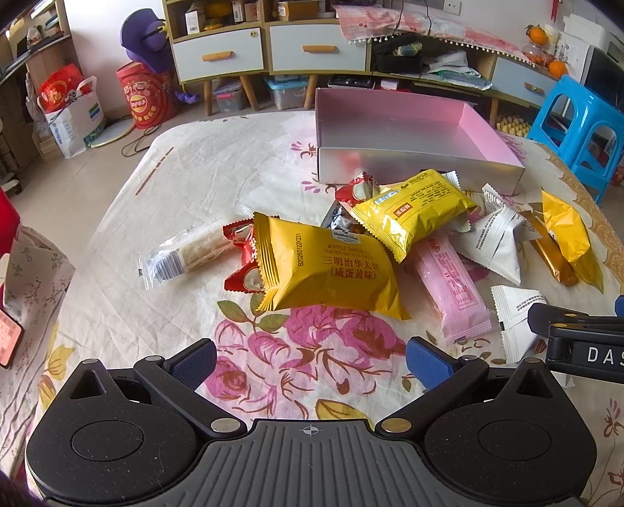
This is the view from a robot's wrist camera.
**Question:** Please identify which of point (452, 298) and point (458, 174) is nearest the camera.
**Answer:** Point (452, 298)

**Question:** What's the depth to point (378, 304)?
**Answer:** 20.9 centimetres

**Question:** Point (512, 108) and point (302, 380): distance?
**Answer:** 159.3 centimetres

